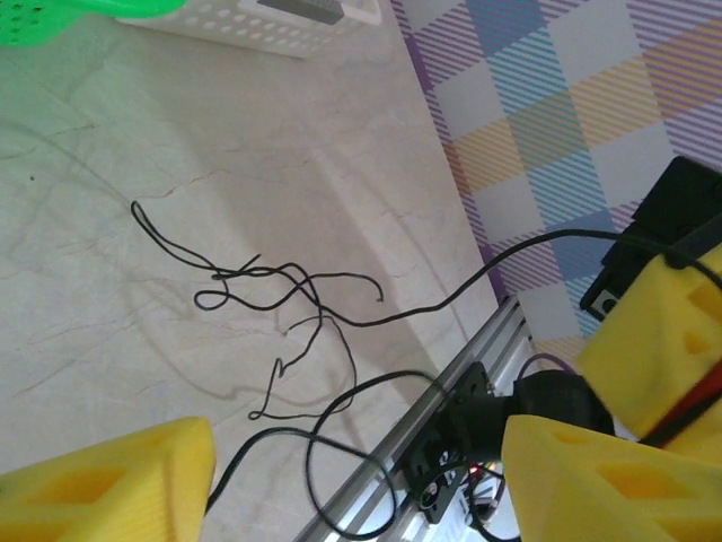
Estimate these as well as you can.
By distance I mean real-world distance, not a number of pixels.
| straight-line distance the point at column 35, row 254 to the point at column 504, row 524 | 20.8 inches |
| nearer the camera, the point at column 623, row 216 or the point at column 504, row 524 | The point at column 504, row 524 |
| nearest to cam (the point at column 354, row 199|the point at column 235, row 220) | The point at column 235, row 220 |
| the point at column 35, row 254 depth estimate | 8.3 inches |
